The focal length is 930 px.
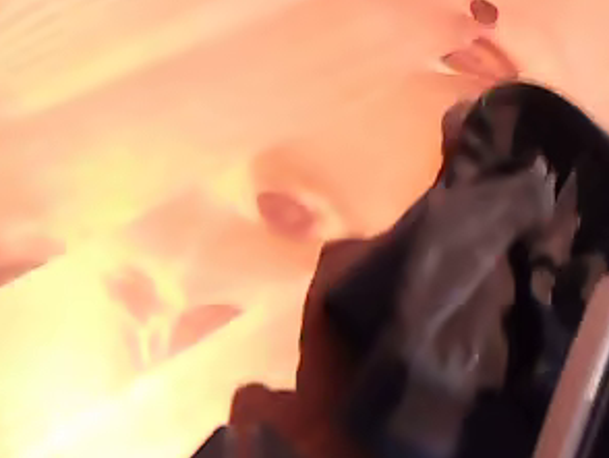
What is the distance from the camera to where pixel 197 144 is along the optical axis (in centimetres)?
33.7

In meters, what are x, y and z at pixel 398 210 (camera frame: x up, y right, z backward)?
(0.007, 0.037, -0.372)

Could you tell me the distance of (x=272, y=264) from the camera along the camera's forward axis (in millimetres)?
335

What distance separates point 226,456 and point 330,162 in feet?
0.83

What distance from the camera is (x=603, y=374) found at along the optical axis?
0.698 ft

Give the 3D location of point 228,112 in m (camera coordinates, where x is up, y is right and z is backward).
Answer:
(0.043, -0.028, -0.348)

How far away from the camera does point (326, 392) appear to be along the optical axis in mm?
328

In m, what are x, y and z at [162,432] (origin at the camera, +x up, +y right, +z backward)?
(-0.065, -0.045, -0.295)

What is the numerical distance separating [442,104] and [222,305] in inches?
5.58

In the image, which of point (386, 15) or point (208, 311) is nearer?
point (208, 311)

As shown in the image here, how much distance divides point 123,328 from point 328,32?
0.16 m

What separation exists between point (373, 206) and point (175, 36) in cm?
10.0

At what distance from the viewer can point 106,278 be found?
0.993 feet

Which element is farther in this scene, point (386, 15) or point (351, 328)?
point (386, 15)

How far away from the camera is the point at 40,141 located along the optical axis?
0.31 m

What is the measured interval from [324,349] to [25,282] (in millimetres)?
108

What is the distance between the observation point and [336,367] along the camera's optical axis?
334 millimetres

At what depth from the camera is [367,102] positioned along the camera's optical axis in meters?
0.38

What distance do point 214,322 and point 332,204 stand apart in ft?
0.23

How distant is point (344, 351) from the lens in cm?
33.8
